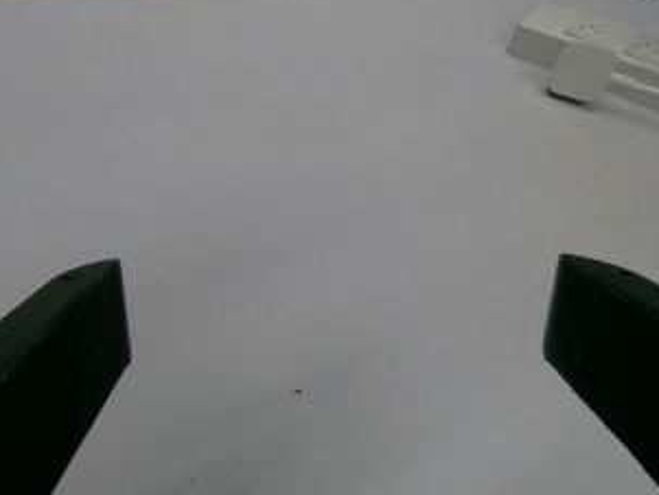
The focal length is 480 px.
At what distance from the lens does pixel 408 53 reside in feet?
1.215

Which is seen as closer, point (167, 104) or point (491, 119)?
point (167, 104)

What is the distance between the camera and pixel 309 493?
141 mm

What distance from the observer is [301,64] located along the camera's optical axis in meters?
0.329

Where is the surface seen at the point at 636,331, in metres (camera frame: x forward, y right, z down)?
(0.079, 0.048, 0.013)

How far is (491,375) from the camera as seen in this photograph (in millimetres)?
182

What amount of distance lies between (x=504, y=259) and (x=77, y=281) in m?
0.195

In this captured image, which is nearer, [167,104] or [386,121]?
[167,104]

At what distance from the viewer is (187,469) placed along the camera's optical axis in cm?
13.8

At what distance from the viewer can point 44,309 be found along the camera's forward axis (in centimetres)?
6.9

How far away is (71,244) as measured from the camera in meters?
0.187

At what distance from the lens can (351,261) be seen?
0.689ft

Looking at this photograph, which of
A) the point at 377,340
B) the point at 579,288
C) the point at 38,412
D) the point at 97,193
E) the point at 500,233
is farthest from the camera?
the point at 500,233

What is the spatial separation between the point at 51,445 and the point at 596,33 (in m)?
0.455

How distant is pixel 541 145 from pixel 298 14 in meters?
0.219

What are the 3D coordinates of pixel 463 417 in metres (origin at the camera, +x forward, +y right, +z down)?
(0.168, 0.046, 0.059)

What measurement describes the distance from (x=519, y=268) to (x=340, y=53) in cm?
21.3

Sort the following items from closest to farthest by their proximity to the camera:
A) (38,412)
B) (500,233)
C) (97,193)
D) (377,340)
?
(38,412) → (377,340) → (97,193) → (500,233)

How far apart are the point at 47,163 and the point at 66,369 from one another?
18.6cm

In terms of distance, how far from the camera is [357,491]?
5.67 inches

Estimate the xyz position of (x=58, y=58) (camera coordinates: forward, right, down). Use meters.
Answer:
(0.283, -0.170, -0.119)

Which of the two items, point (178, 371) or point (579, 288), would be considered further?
point (178, 371)

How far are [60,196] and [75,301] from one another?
0.157 meters
